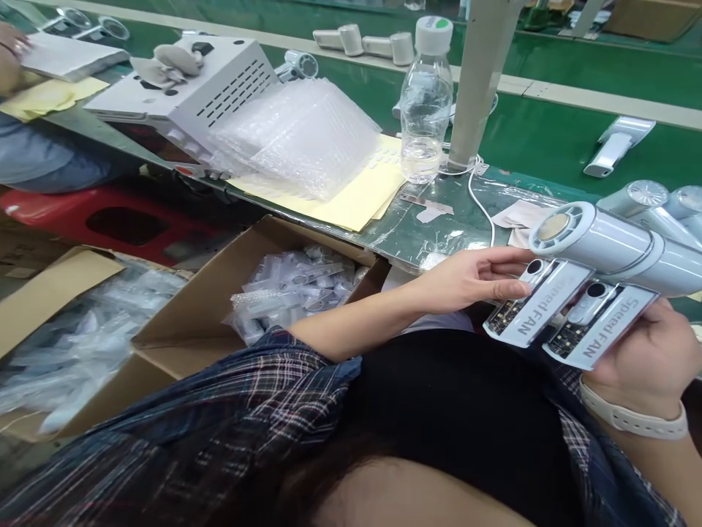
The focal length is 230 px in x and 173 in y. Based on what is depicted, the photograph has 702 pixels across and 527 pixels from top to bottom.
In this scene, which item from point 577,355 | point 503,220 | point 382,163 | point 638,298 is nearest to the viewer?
point 638,298

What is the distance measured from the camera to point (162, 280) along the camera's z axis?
1.058m

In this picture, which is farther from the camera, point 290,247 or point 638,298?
point 290,247

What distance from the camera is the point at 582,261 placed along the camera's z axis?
0.417 feet

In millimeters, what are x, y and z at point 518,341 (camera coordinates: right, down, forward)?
(137, 87, 161)

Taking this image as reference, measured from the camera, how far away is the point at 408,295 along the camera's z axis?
8.16 inches

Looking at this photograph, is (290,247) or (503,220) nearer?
(503,220)

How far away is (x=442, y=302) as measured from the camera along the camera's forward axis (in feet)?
0.609

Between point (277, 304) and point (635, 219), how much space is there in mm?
954

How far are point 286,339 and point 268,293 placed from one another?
629mm

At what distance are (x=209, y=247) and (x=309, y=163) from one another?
1.320 meters

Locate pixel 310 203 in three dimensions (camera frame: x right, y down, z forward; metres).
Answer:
(-0.064, -0.134, 0.419)

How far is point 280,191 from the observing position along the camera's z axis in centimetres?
44.0

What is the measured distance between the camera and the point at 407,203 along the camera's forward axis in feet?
1.214

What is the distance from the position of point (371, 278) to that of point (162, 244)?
4.724ft

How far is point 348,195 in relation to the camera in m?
0.408

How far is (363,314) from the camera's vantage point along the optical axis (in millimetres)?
244

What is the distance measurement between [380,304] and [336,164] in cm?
33.9

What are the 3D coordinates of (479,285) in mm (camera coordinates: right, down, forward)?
(105, 25, 169)

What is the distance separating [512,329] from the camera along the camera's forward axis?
159 mm

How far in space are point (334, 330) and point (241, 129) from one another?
0.414m

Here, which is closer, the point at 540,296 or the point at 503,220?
the point at 540,296

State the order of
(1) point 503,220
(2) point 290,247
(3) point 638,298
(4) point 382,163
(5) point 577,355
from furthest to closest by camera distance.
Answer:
(2) point 290,247 > (4) point 382,163 > (1) point 503,220 > (5) point 577,355 > (3) point 638,298
